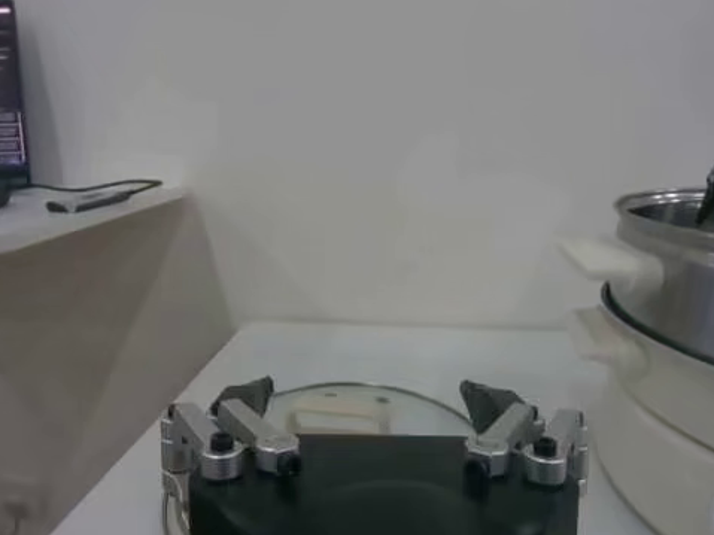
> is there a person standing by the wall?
no, nobody's there
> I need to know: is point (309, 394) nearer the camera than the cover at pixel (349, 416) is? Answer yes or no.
No.
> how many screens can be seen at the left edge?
there is one screen, partly in view.
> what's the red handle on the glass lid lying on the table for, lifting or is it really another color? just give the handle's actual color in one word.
white
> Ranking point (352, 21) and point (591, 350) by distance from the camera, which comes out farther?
Point (352, 21).
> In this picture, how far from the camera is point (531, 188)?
~64.6 cm.
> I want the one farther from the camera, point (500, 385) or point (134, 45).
Point (134, 45).
